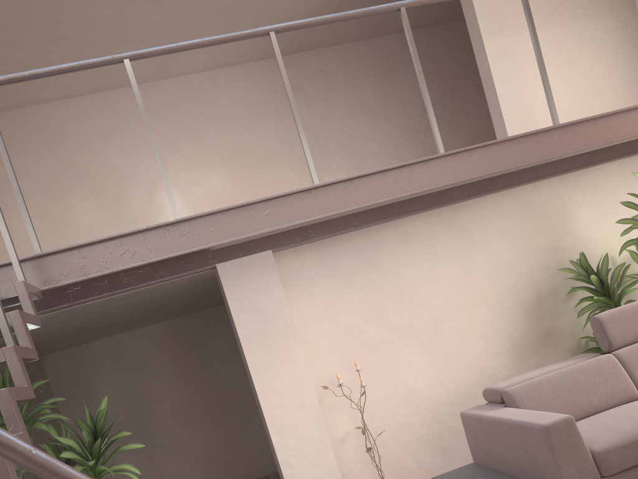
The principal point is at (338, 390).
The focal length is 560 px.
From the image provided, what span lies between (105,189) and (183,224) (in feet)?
9.28

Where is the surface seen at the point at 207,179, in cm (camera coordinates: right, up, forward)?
(-133, 215, 578)

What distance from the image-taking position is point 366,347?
4314 millimetres

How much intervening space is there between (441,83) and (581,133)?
2982 millimetres

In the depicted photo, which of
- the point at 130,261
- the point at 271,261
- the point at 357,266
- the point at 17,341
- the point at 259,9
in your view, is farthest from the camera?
the point at 259,9

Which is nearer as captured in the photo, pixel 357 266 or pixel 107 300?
pixel 107 300

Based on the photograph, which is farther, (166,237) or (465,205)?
(465,205)

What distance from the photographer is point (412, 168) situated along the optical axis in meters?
3.61

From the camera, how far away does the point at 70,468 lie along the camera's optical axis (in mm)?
1210

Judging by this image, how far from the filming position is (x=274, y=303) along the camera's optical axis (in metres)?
3.97

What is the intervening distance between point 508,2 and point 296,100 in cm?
227

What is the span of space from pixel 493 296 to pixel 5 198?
462cm

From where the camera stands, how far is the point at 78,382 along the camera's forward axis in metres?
6.12

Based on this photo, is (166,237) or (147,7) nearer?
(166,237)

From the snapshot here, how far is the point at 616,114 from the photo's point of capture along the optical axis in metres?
3.92

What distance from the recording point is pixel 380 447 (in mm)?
4363

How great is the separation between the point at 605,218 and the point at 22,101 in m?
5.38

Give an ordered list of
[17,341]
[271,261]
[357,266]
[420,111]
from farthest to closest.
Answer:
[420,111], [17,341], [357,266], [271,261]

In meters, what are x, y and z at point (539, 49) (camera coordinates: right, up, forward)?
(1.35, 2.28, 3.77)

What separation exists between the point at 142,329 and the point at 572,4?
16.6 feet

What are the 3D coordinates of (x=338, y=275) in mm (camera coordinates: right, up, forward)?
(-1, 866, 4249)

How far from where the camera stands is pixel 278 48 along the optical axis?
341 cm

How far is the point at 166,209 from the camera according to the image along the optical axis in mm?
5697
